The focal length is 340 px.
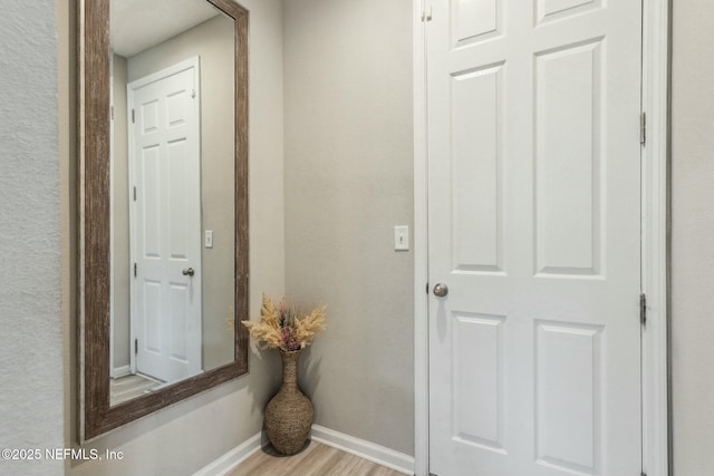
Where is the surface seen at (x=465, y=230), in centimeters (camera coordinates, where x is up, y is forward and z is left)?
(3, 152, -49)

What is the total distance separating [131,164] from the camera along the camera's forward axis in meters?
1.33

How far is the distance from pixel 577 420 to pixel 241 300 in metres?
1.56

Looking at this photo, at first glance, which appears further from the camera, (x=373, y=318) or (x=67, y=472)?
(x=373, y=318)

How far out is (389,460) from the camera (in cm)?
170

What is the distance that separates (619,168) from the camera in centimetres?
125

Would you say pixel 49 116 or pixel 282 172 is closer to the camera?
pixel 49 116

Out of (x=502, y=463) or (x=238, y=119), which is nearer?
(x=502, y=463)

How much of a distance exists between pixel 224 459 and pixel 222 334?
1.98 feet

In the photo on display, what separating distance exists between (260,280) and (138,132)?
90 centimetres

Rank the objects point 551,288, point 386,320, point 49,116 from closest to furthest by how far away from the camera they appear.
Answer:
point 49,116 → point 551,288 → point 386,320

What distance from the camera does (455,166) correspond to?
154 centimetres

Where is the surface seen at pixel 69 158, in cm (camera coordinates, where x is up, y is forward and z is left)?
(27, 114, 96)

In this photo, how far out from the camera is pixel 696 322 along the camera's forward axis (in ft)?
3.44

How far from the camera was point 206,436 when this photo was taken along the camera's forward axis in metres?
1.59

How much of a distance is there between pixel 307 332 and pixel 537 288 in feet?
3.59

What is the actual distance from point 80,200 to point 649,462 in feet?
7.14

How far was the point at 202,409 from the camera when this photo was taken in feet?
5.17

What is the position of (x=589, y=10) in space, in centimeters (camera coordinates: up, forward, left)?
(86, 129, -88)

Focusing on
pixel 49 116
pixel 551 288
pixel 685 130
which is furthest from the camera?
pixel 551 288

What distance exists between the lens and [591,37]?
1.28 meters

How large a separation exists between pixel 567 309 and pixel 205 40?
1.98 m

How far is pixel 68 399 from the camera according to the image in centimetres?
113
